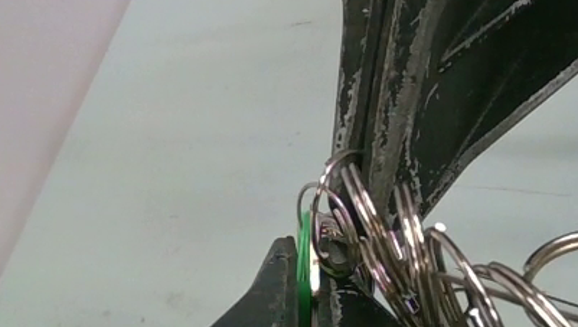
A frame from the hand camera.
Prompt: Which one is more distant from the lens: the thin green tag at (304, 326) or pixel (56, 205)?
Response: pixel (56, 205)

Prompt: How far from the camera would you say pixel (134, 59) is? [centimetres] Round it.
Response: 79 centimetres

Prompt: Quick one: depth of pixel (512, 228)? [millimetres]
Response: 435 millimetres

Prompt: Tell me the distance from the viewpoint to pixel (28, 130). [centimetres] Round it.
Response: 75 centimetres

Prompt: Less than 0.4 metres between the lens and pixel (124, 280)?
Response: no

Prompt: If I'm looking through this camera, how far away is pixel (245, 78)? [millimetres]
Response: 661 millimetres

